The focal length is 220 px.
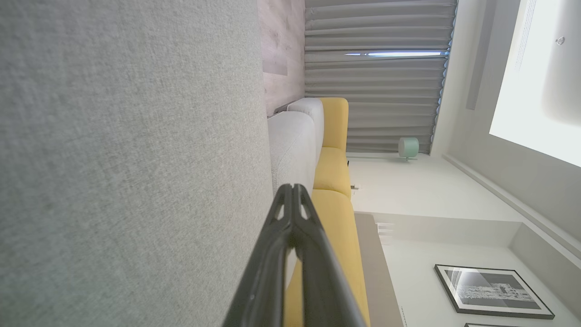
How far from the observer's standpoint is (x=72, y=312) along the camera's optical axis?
0.092 meters

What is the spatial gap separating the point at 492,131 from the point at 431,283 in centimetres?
208.5

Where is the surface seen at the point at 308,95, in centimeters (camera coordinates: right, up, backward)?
(29.1, 123.8, -349.8)

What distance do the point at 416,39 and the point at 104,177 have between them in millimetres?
3902

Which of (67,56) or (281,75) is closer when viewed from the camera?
(67,56)

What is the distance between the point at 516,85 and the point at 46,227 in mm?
3502

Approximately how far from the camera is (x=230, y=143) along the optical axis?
221mm

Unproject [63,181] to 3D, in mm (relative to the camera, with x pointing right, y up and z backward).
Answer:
(-93, -3, -87)

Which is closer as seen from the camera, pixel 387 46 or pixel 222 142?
pixel 222 142

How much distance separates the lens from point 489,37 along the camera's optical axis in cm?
257.8

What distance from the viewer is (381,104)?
338.7cm

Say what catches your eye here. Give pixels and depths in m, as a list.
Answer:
- yellow sofa (333, 168): 2.153 m

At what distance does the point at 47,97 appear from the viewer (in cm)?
8.0

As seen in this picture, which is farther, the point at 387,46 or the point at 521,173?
the point at 387,46

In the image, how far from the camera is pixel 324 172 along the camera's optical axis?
203.2 cm

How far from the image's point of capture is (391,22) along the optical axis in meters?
2.974

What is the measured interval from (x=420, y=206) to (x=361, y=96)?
1999 millimetres

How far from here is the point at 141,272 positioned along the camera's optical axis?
12.5 centimetres
